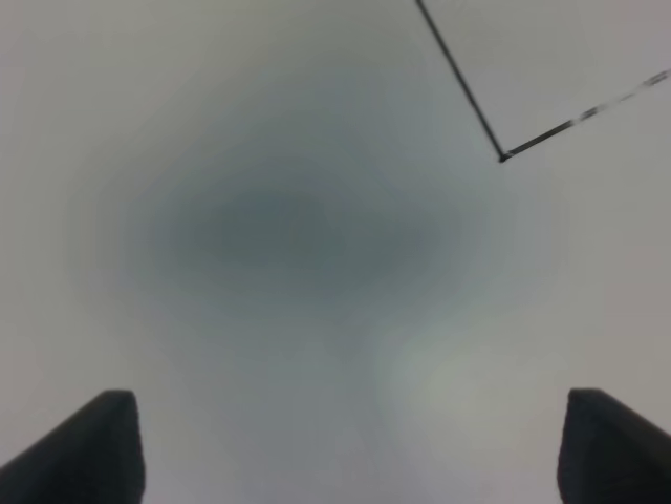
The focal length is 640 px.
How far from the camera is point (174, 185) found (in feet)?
1.02

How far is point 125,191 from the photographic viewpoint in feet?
1.02

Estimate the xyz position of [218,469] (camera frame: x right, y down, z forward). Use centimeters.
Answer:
(-5.7, 10.9, 31.6)

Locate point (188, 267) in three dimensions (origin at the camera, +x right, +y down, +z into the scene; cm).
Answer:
(-7.1, 0.9, 31.2)

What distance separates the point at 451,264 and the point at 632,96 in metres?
0.11

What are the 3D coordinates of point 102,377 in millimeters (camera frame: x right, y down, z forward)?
(-114, 64, 317)

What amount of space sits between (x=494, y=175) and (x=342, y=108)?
0.08 m

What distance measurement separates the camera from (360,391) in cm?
31.0

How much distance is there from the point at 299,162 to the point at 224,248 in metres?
0.06

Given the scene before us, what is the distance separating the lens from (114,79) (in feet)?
1.01

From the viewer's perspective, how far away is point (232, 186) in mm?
309

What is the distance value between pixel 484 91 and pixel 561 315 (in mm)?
111

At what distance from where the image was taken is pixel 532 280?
0.991 ft

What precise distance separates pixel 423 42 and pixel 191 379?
0.20m

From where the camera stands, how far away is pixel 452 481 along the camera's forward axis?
309mm

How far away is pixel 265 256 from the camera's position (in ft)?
1.02

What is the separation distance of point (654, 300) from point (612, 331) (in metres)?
0.02

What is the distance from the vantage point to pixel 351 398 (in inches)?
12.21
